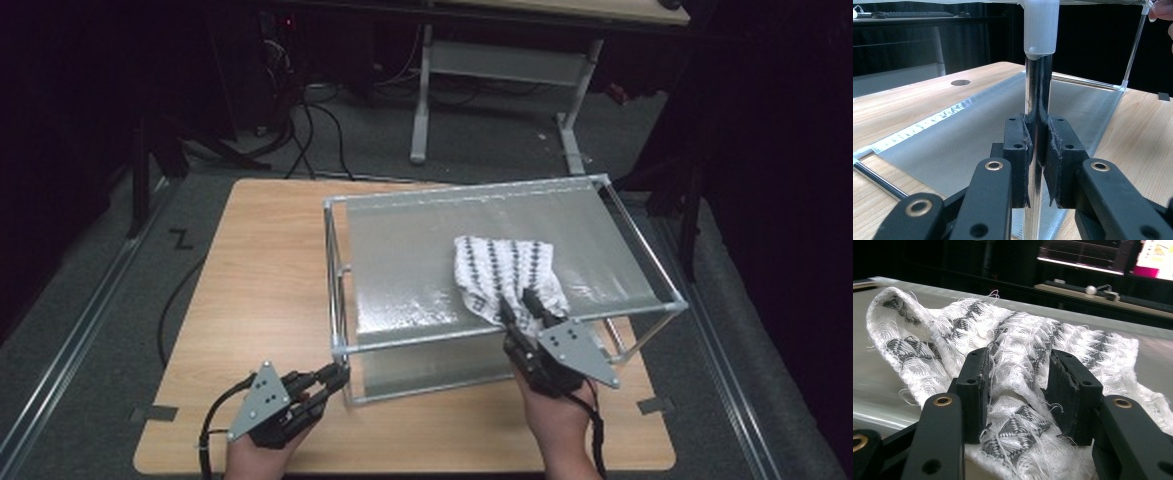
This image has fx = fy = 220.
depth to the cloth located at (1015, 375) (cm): 11.4
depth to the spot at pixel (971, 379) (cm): 7.8
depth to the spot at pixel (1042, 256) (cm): 147.9
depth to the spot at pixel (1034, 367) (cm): 12.8
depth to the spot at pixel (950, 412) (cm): 6.3
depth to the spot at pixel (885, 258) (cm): 127.1
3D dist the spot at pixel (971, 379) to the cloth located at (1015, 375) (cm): 4.0
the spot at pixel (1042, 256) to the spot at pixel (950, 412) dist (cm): 160.2
